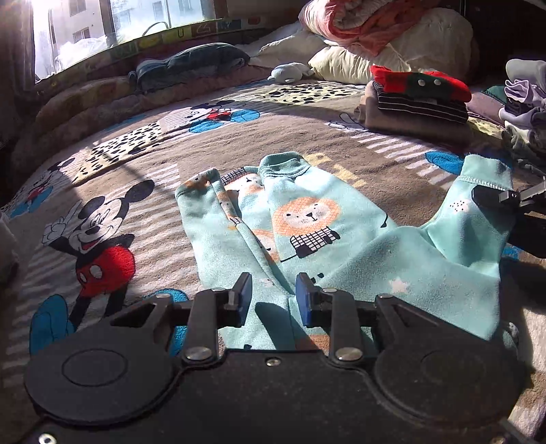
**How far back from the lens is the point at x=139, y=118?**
~33.6 in

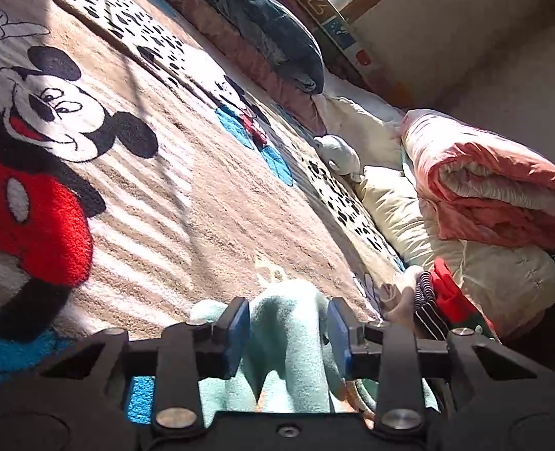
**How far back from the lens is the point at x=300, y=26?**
~45.9 in

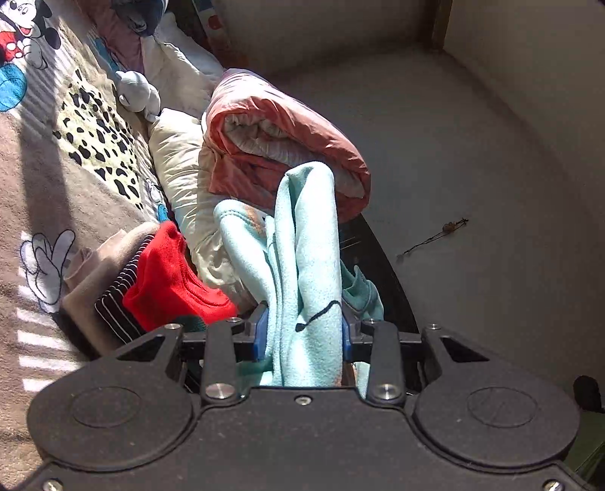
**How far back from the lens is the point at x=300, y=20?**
~49.3 in

